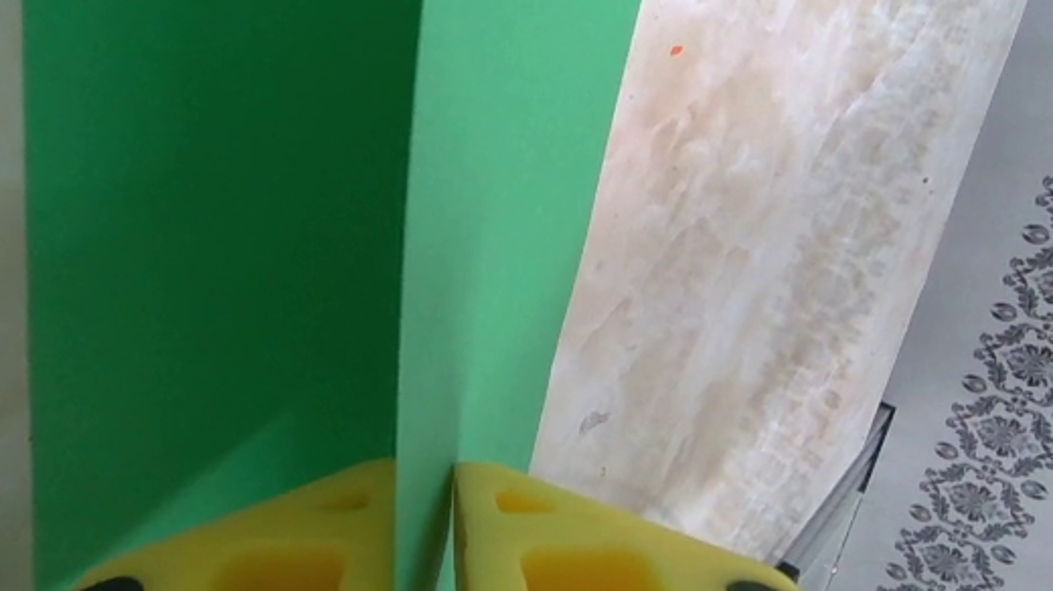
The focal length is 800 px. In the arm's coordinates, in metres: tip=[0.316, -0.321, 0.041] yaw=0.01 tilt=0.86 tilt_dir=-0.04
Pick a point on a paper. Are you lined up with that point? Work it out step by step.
Paper: pixel (221, 120)
Going straight down, the gripper lands at: (308, 408)
Gap right in the image ≈ -0.007 m
Gap up in the image ≈ 0.044 m
Image right, in the arm's axes = (cos(yaw), sin(yaw)) = (cos(0.01), sin(0.01)) = (1.000, 0.010)
Image up, in the arm's axes = (-sin(yaw), cos(yaw)) = (-0.010, 1.000)
Move = gap right * image right + gap up * image up = -0.007 * (1.000, 0.010) + 0.044 * (-0.010, 1.000) = (-0.007, 0.044) m
Goal = tip + move = (0.316, -0.321) + (-0.007, 0.044) = (0.309, -0.277) m
Length of the move = sqrt((-0.007)^2 + 0.044^2) = 0.045 m
Lined up (within 0.02 m)? 0.045 >= 0.02, so no
